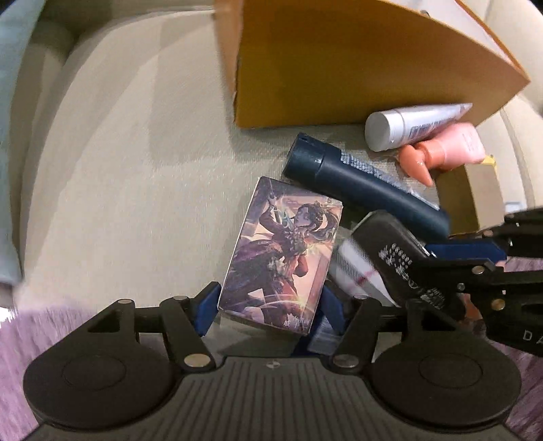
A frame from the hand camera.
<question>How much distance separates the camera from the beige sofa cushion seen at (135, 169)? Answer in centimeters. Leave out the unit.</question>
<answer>16.6</answer>
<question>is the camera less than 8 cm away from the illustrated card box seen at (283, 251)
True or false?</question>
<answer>false</answer>
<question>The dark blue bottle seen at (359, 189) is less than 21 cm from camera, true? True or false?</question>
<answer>true</answer>
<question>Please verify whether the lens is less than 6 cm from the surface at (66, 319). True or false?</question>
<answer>false</answer>
